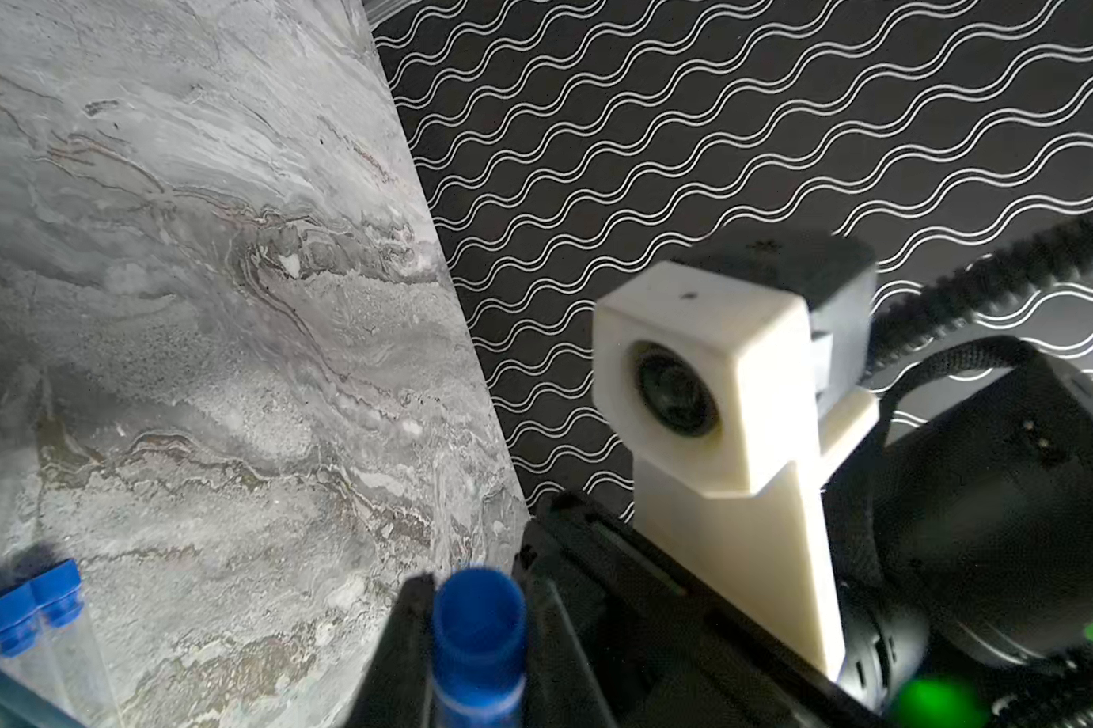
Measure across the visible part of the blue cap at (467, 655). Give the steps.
Actual size ≈ 1.3 cm
Opposite edges: (433, 655), (525, 655)
Size in the image = 525 - 433 = 92 px
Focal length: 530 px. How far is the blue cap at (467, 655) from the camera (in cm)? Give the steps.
Depth = focal length · actual size / size in the image = 530 · 1.3 / 92 = 7.5 cm
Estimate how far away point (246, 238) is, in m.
0.361
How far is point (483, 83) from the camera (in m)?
0.686
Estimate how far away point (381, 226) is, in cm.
54.6
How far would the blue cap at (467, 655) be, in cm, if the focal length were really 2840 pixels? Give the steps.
Depth = focal length · actual size / size in the image = 2840 · 1.3 / 92 = 40.1 cm
